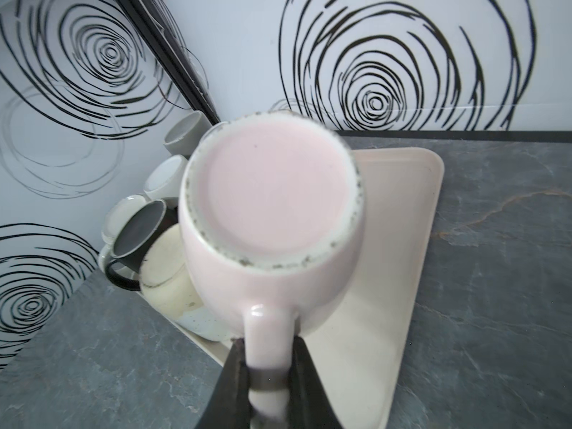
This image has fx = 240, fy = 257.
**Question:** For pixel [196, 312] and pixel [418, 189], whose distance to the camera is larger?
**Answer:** Pixel [418, 189].

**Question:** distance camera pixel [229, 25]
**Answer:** 41.0 centimeters.

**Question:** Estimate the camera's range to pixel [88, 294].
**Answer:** 41.3 centimeters.

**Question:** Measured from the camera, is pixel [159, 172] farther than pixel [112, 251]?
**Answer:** Yes.

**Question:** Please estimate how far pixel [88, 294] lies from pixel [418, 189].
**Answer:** 54.5 centimeters.

